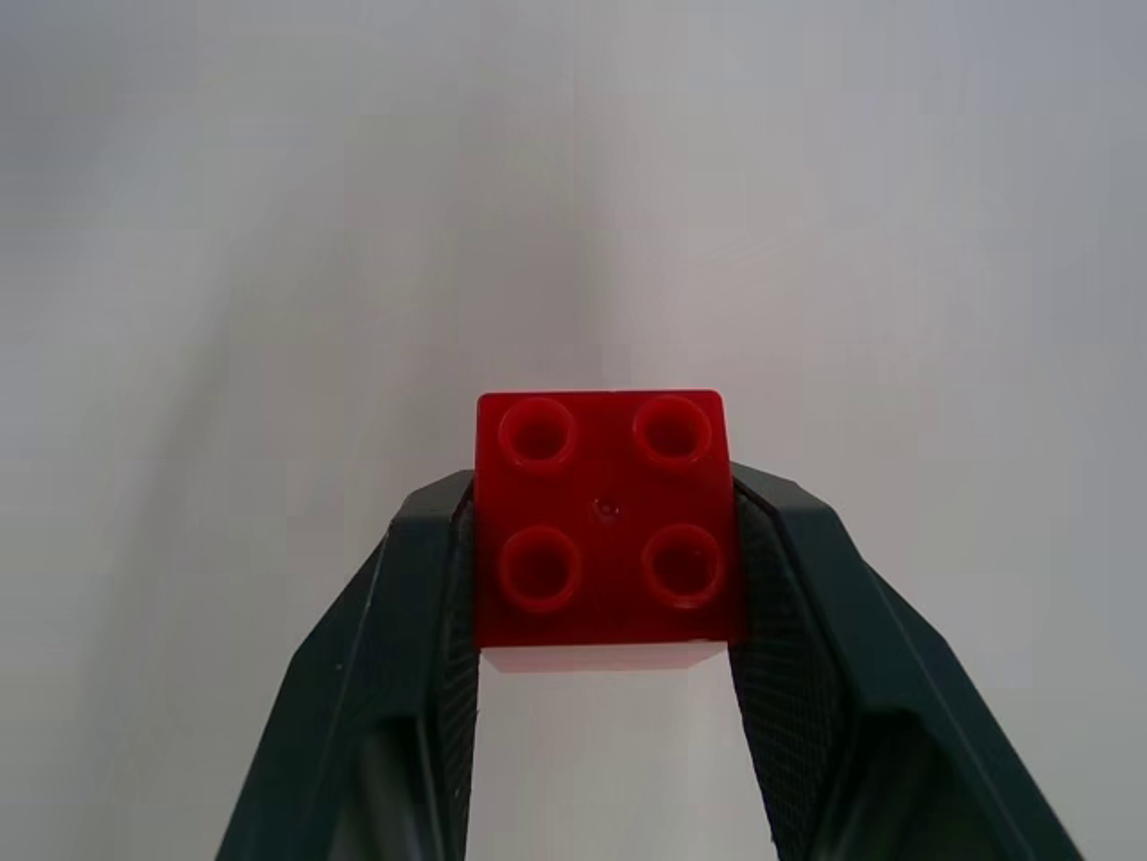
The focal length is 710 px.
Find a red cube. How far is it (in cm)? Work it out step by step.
Location: (606, 533)
Endpoints: (475, 521), (735, 516)
Size in pixels = sqrt((735 - 475)^2 + (521 - 516)^2) = 260 px
Physical size: about 3.0 cm
Depth = focal length * physical size / size in pixels = 710 * 3.0 / 260 = 8.2 cm
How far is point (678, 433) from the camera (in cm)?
8.7
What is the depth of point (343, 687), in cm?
6.0
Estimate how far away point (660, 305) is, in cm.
20.3
